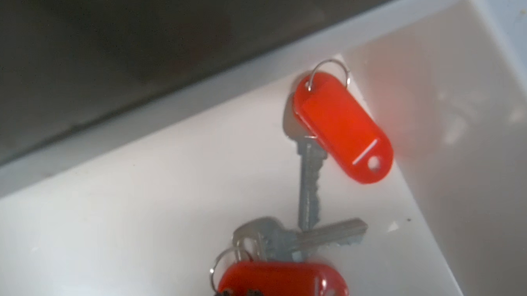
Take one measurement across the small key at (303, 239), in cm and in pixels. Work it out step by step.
True size ≈ 5.4 cm
Edges: (233, 238), (360, 240)
Size in pixels = √((360 − 233)² + (240 − 238)²) = 127 px
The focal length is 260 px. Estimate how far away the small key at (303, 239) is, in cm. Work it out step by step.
Distance from the camera = focal length × true size / size in pixels = 260 × 5.4 / 127 = 11.1 cm
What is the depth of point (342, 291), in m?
0.095
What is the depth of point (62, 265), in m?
0.109
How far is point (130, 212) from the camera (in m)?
0.113
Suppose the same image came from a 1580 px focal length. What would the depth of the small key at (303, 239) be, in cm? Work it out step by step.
Distance from the camera = focal length × true size / size in pixels = 1580 × 5.4 / 127 = 67.2 cm
